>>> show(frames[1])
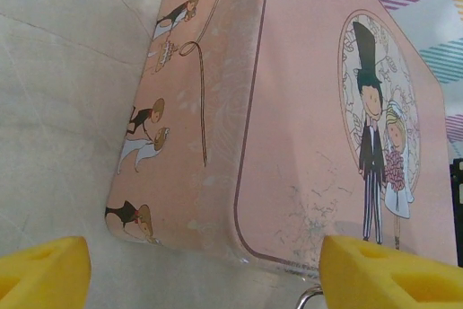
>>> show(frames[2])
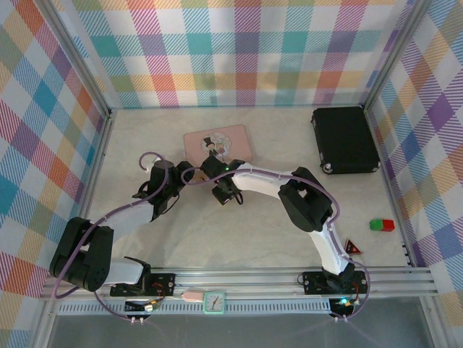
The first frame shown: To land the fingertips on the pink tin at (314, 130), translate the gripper 5cm to the right, 0cm up and 6cm forward.
